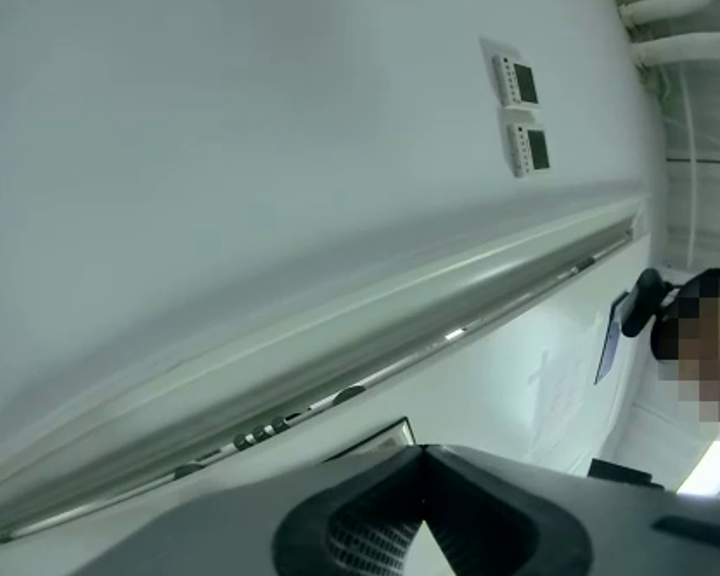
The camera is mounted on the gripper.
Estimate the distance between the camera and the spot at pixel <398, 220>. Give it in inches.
11.5 in.

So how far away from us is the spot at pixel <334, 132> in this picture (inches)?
10.1 in.

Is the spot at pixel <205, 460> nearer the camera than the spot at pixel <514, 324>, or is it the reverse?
The spot at pixel <205, 460>.

